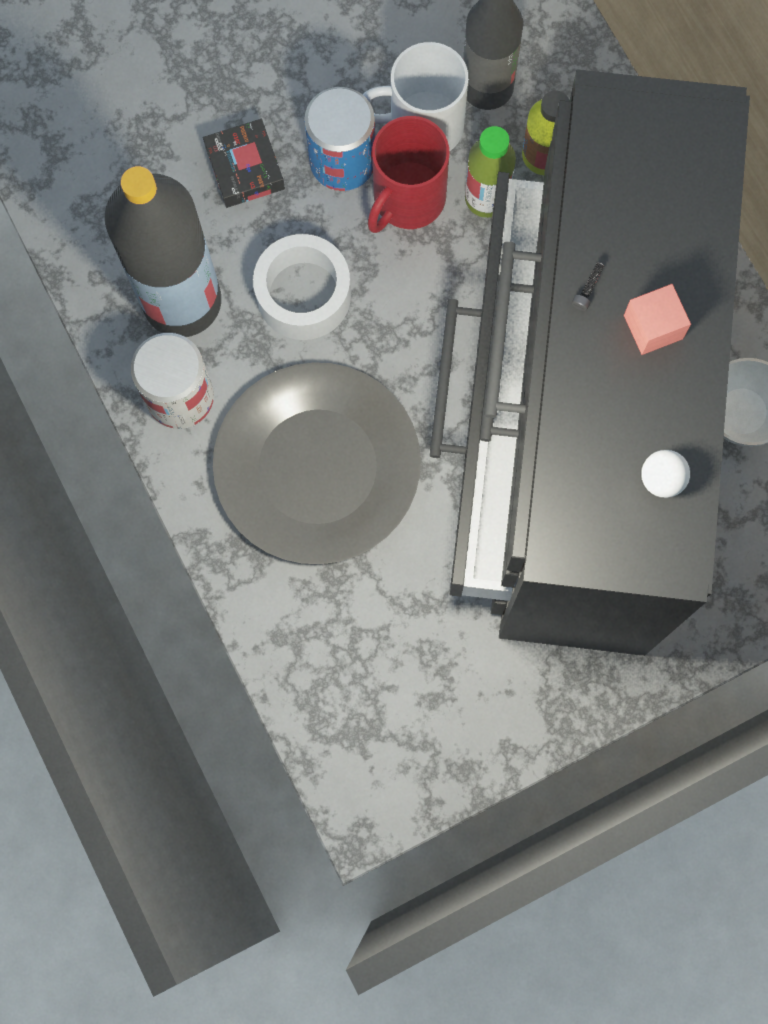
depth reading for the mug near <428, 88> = 1.81 m
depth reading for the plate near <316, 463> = 1.73 m
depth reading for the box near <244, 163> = 1.78 m
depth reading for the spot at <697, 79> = 2.15 m
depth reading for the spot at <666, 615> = 1.43 m
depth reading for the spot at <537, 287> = 1.47 m
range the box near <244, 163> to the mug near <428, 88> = 0.23 m
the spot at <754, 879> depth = 2.35 m
